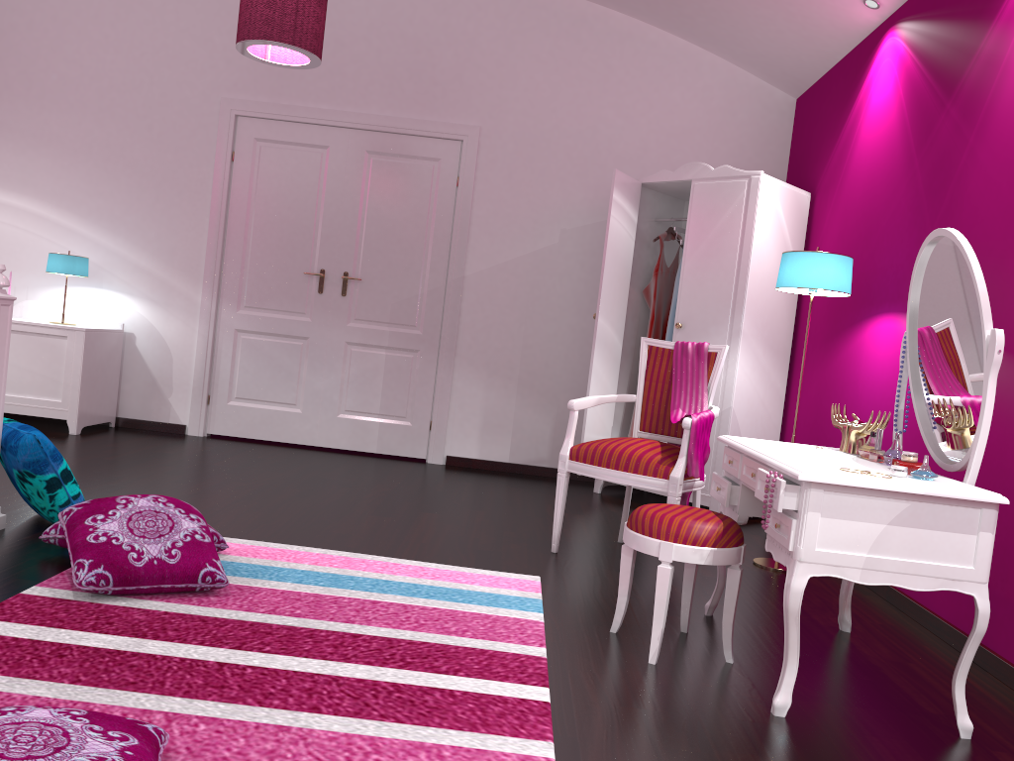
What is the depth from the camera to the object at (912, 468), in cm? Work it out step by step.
Opposite edges: (892, 465), (930, 469)
Actual size across the view ≈ 10.0 cm
Size in pixels = √((930 − 892)² + (469 − 465)²) = 38 px
Focal length ≈ 880 px
Depth = focal length × actual size / size in pixels = 880 × 10.0 / 38 = 231.6 cm
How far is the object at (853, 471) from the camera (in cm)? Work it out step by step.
Opposite edges: (840, 469), (871, 473)
Actual size across the view ≈ 7.7 cm
Size in pixels = √((871 − 840)² + (473 − 469)²) = 31 px
Depth = focal length × actual size / size in pixels = 880 × 7.7 / 31 = 218.6 cm
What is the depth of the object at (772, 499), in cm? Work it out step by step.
Opposite edges: (780, 473), (762, 527)
Actual size across the view ≈ 14.0 cm
Size in pixels = √((780 − 762)² + (527 − 473)²) = 57 px
Depth = focal length × actual size / size in pixels = 880 × 14.0 / 57 = 216.1 cm
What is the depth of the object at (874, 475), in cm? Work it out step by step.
Opposite edges: (860, 472), (892, 476)
Actual size across the view ≈ 7.9 cm
Size in pixels = √((892 − 860)² + (476 − 472)²) = 32 px
Depth = focal length × actual size / size in pixels = 880 × 7.9 / 32 = 217.2 cm
